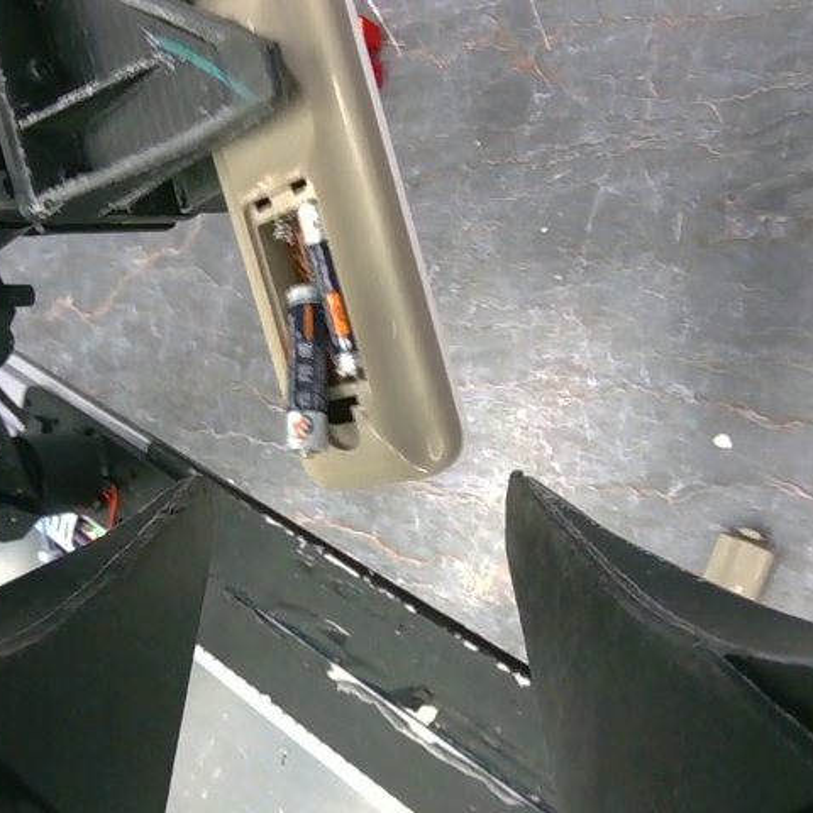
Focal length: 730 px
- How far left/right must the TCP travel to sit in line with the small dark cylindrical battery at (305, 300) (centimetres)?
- Maybe 1.3 centimetres to the left.
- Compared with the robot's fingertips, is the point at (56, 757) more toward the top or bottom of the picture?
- The point at (56, 757) is nearer the bottom of the picture than the robot's fingertips.
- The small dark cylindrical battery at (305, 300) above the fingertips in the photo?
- Yes.
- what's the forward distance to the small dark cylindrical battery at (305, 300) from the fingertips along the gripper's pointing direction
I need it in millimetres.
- Roughly 54 millimetres.
